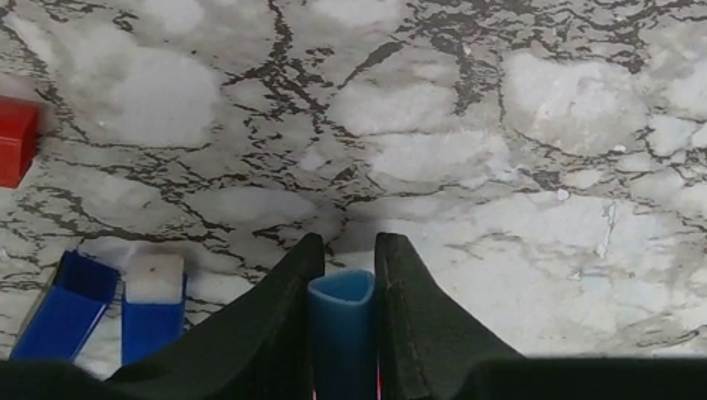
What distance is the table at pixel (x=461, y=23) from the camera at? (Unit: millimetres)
132 mm
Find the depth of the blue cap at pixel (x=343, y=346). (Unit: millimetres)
110 mm
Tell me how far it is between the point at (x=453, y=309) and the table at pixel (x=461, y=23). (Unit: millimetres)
63 mm
